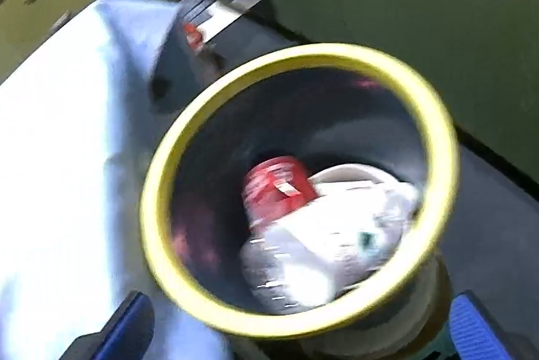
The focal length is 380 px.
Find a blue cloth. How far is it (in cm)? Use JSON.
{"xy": [57, 153], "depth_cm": 30.2}
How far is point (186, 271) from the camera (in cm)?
26.9
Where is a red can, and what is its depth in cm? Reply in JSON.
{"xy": [275, 189], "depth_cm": 36.0}
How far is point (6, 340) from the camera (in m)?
0.225
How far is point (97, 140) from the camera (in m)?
0.285
